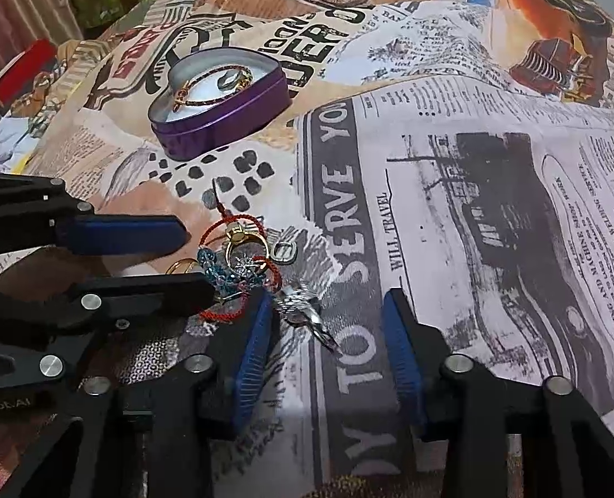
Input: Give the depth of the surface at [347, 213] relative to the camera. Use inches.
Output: 6.0 inches
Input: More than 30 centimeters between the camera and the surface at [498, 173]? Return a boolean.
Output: false
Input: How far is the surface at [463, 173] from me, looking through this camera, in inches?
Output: 6.5 inches
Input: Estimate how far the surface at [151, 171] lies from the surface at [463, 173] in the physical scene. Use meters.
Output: 0.204 meters
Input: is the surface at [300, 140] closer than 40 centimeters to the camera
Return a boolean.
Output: true
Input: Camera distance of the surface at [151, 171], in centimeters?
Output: 22.5 centimeters
